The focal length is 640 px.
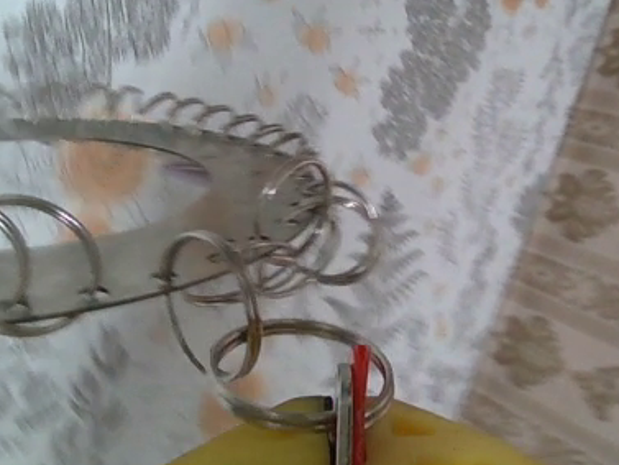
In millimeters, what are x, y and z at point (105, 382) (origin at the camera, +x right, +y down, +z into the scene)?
(-100, 73, 323)

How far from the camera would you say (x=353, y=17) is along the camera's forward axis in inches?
13.70

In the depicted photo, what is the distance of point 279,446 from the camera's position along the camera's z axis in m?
0.079

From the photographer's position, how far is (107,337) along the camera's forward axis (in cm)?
31.5

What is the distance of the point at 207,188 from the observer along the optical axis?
323 mm

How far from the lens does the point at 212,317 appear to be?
0.355 meters

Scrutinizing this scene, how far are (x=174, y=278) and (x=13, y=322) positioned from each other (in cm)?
7.3

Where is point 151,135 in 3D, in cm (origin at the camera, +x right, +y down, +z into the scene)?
(-7.2, -4.5, 29.4)

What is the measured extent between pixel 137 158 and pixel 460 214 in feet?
0.888

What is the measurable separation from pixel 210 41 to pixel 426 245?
235 millimetres

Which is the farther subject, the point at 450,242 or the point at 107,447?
the point at 450,242

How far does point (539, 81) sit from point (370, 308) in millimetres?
227

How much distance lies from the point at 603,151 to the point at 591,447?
255 mm

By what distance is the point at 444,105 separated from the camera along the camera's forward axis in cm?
42.5

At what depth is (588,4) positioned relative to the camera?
1.671 feet

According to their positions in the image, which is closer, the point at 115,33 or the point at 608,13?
the point at 115,33

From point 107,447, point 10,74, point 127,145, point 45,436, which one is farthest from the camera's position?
point 107,447

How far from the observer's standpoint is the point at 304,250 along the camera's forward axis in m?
0.383

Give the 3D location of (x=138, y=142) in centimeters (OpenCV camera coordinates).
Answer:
(-7.7, -4.1, 29.1)

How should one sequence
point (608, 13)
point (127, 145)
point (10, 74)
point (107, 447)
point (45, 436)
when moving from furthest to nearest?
1. point (608, 13)
2. point (107, 447)
3. point (45, 436)
4. point (127, 145)
5. point (10, 74)

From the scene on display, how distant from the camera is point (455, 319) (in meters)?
0.526

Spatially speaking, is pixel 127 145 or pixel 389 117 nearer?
pixel 127 145
